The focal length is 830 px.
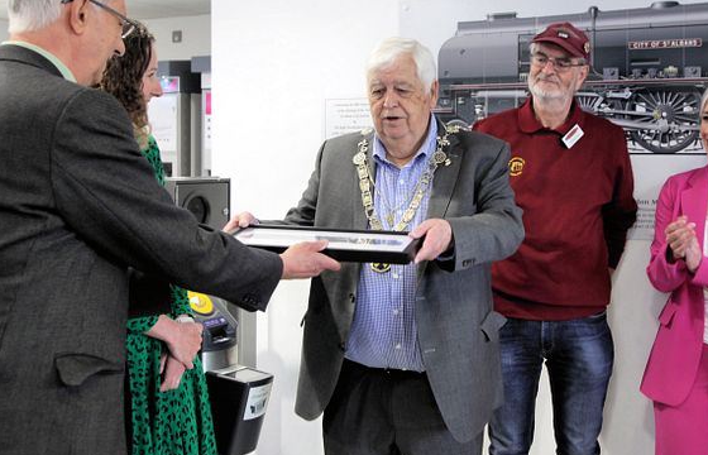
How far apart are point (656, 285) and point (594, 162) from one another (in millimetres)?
439

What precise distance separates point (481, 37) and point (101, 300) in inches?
85.0

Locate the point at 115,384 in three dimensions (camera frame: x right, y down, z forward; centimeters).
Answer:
(-41, 27, 146)

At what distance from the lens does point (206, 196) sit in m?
3.07

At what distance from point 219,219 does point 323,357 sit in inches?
48.0

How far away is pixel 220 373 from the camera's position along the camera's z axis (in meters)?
2.82

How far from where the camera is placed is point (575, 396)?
265 centimetres

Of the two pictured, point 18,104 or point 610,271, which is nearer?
point 18,104

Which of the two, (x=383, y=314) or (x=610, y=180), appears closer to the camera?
(x=383, y=314)

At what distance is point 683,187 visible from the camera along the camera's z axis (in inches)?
104

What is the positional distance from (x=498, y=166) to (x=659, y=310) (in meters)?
1.23

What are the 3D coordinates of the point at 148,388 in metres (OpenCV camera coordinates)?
(-0.42, 0.33, 1.73)

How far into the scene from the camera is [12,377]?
1.34 m

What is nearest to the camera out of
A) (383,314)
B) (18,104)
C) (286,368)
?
(18,104)

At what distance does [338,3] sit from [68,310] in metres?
2.39

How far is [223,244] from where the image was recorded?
1.56 m

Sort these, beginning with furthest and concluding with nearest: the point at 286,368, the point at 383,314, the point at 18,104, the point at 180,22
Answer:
the point at 180,22 > the point at 286,368 > the point at 383,314 > the point at 18,104

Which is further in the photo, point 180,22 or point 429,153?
point 180,22

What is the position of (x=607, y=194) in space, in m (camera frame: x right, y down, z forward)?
(0.83, -0.11, 2.67)

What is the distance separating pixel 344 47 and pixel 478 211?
5.29ft

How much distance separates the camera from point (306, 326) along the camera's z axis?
82.9 inches

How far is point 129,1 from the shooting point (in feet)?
26.6

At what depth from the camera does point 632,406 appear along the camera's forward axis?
119 inches
